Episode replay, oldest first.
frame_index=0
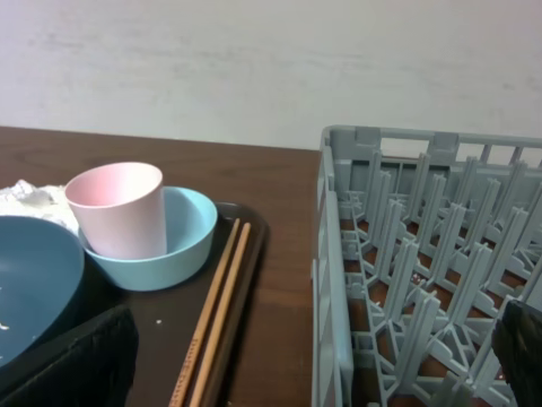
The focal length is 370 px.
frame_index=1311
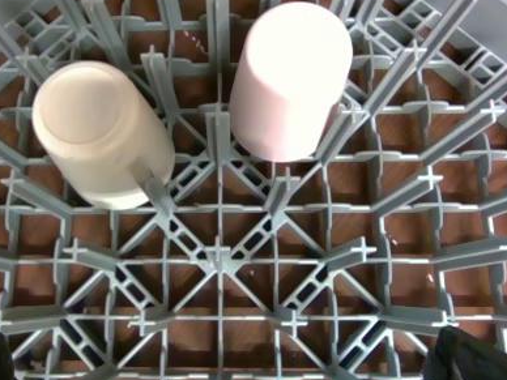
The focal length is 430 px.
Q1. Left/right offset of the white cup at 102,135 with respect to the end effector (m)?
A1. left: 0.06m

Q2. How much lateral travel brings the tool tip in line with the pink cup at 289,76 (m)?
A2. right: 0.04m

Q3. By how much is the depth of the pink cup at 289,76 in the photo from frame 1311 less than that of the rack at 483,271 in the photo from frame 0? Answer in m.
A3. 0.04m

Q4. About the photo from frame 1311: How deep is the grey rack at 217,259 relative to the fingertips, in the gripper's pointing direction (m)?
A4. 0.18m

